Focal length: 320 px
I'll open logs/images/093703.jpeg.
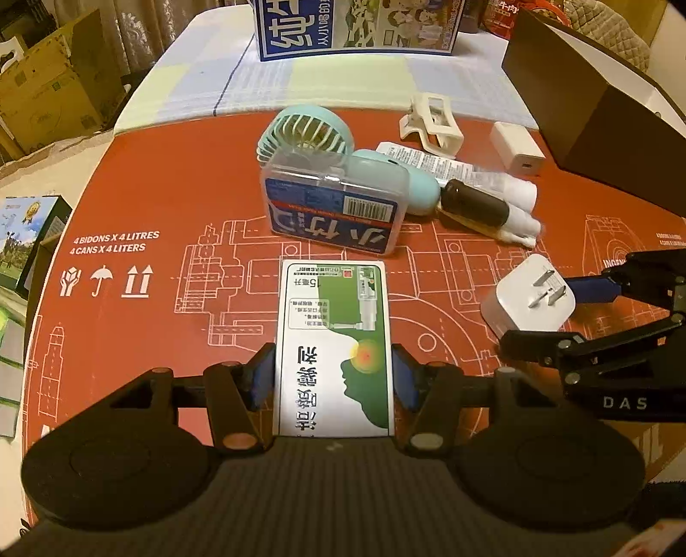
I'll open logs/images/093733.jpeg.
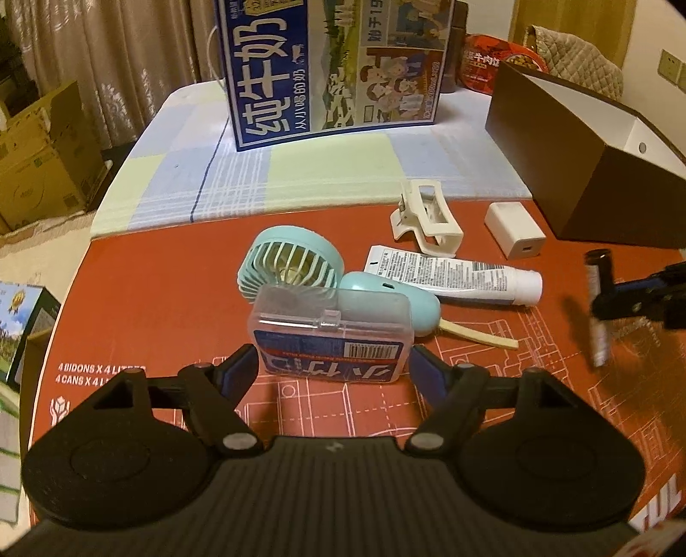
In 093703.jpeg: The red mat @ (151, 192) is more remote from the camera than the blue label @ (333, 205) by 58 mm.
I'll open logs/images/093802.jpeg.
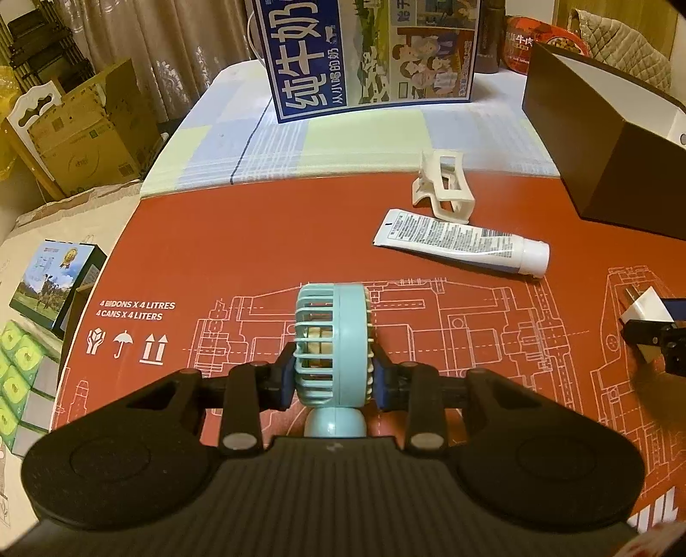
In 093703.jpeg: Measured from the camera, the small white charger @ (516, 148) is 244 mm away.
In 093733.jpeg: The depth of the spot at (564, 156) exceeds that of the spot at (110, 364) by 58 mm.
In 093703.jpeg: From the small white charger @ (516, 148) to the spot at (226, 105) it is 292 mm.
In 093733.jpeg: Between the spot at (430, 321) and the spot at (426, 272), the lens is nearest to the spot at (430, 321).
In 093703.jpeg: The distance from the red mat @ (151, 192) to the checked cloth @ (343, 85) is 229 mm.
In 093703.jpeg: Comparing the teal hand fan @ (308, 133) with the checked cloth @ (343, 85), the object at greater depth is the checked cloth.
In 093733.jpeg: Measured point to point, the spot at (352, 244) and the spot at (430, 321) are 103 mm apart.
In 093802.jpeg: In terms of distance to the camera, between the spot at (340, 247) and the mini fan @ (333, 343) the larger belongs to the spot at (340, 247).
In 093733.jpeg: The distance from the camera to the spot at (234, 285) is 238 mm.
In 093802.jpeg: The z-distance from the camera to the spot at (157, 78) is 1238 mm.
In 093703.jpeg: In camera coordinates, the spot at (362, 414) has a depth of 121 mm.
